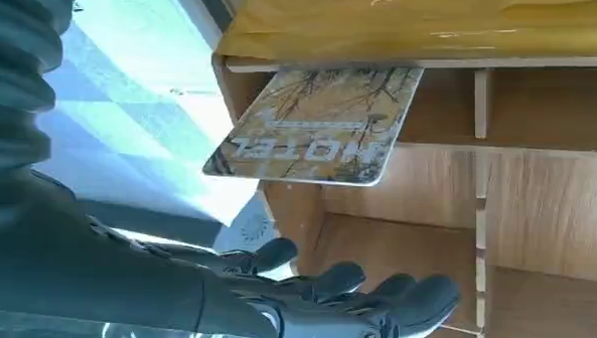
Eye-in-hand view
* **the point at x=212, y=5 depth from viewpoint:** 22.8 centimetres
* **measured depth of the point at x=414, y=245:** 23.2 centimetres
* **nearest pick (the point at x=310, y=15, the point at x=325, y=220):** the point at x=310, y=15
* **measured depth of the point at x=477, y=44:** 12.5 centimetres
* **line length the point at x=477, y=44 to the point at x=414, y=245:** 13.3 centimetres
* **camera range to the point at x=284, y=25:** 16.8 centimetres
